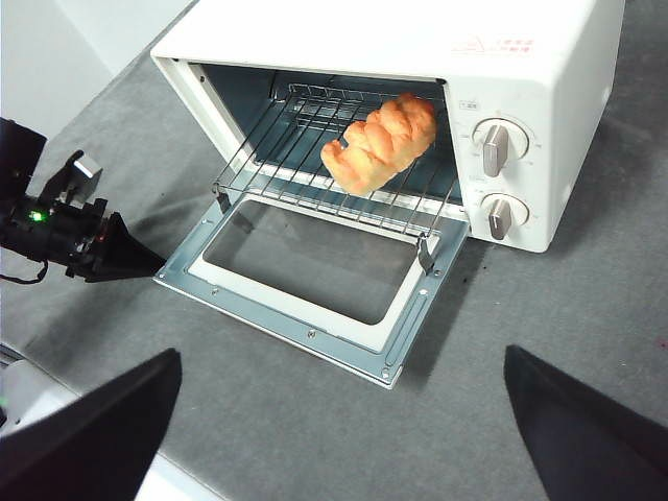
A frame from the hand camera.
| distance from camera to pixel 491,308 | 412 mm |
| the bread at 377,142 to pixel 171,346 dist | 301 mm |
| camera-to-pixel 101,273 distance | 482 mm |
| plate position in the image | can't see any plate |
